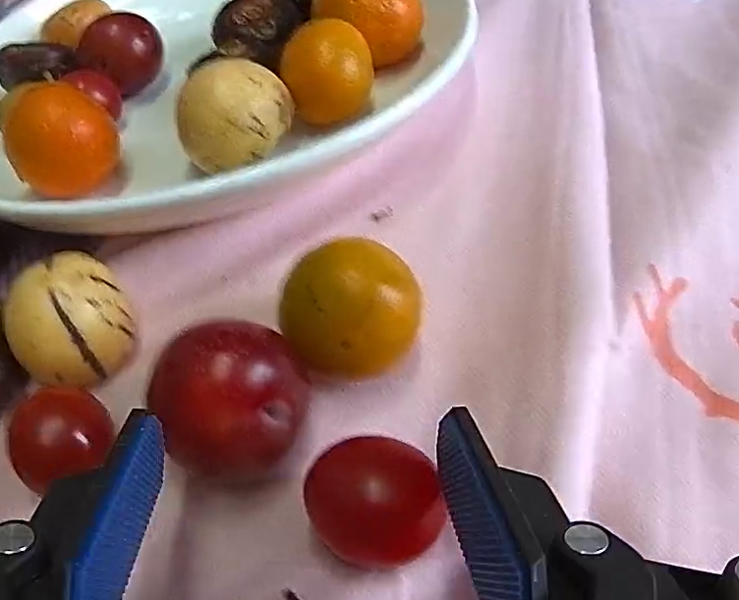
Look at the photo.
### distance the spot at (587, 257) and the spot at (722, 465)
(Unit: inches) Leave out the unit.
2.9

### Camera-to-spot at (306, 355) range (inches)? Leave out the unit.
5.9

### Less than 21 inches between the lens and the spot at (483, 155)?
yep

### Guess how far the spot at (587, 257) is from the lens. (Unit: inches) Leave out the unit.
7.0

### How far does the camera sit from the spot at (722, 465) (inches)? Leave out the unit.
5.3

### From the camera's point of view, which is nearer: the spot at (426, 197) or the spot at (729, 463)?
spot at (729, 463)

